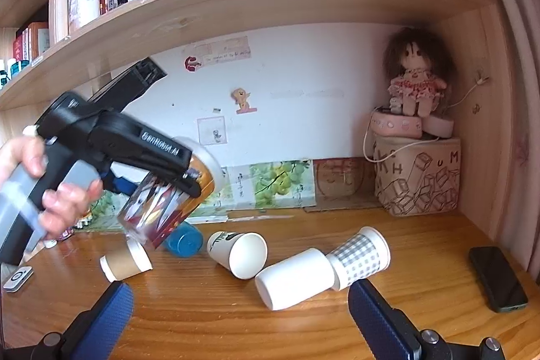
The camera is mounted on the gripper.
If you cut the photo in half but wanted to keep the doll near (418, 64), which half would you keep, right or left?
right

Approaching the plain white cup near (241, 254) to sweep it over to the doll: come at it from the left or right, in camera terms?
left

